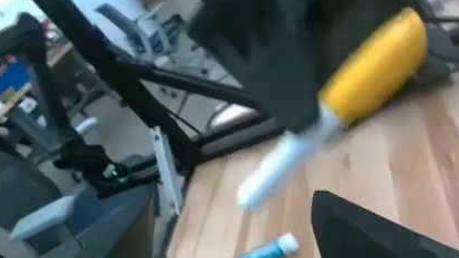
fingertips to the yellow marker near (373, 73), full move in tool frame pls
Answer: 0.046 m to the right, 0.036 m up and 0.021 m forward
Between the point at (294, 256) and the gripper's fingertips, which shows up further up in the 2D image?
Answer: the gripper's fingertips
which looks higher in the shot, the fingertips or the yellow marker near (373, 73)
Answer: the yellow marker near (373, 73)
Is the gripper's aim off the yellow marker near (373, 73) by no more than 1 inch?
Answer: no
